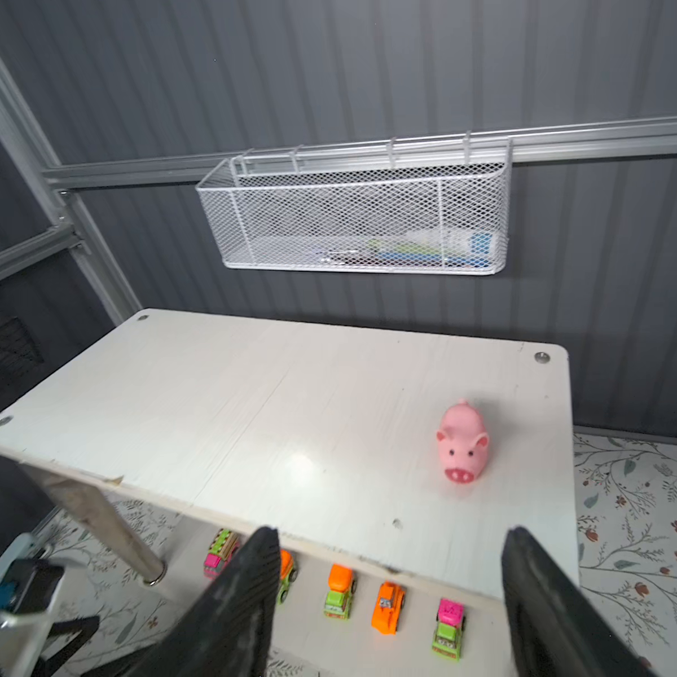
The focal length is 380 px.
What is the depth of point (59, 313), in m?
0.741
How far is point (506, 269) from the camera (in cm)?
57.0
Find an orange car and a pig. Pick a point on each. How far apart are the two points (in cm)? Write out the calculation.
Orange car: at (390, 596), depth ≈ 42.5 cm
Pig: at (462, 433), depth ≈ 23.5 cm
Gap across the image ≈ 22.3 cm
Depth gap = 42.5 − 23.5 = 19.0 cm
Straight-line distance = √(gap across the image² + depth gap²) = √(22.3² + 19.0²) = 29.3 cm
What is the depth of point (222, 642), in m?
0.064
